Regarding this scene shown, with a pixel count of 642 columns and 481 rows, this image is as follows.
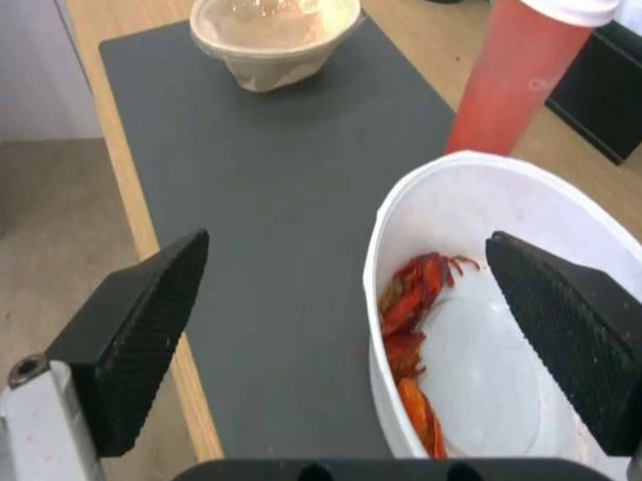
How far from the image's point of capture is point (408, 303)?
0.970 feet

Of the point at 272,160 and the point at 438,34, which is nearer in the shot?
the point at 272,160

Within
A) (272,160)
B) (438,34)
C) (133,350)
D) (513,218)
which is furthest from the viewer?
(438,34)

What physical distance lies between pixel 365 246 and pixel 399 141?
0.138 m

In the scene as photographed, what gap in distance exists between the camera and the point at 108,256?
1217 mm

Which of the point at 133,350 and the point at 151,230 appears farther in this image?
the point at 151,230

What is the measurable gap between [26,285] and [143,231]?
1.180 metres

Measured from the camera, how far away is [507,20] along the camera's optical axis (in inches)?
10.29

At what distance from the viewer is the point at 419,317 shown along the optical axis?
0.301 meters

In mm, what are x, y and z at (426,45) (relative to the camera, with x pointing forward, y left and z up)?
(539, -170, 237)

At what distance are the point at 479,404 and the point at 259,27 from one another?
42.1cm

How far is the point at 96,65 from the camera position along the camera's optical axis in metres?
0.430

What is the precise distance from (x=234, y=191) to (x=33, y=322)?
3.776ft

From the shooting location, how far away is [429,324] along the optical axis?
0.309 metres

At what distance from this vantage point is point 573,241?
0.934ft

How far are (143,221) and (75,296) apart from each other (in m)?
1.061

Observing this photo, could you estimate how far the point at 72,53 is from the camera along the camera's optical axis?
1.178 metres

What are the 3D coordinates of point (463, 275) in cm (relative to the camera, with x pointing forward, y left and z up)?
(33.7, -14.4, -2.7)

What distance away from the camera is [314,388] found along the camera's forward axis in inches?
10.76

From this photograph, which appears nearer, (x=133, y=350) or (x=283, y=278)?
(x=133, y=350)

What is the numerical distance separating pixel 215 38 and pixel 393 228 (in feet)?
0.902

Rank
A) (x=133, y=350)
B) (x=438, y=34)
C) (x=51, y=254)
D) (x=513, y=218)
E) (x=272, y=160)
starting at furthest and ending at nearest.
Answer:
(x=51, y=254) > (x=438, y=34) > (x=272, y=160) > (x=513, y=218) > (x=133, y=350)

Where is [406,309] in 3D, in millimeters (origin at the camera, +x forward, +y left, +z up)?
(295, -76, -46)
